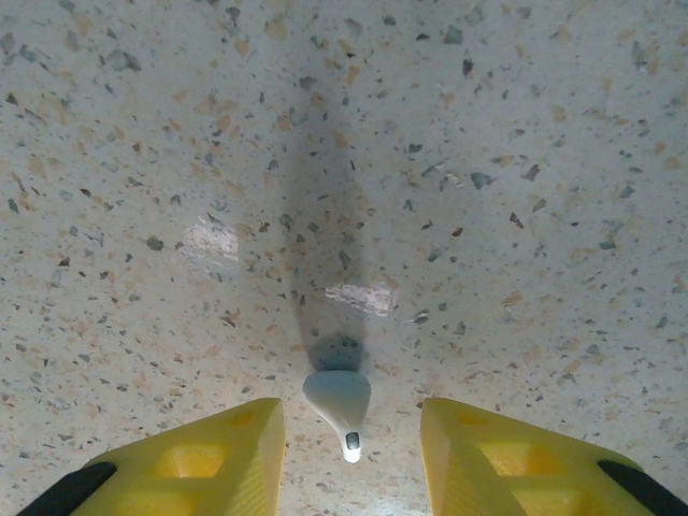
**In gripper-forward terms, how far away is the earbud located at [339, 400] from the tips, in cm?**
0.7 centimeters

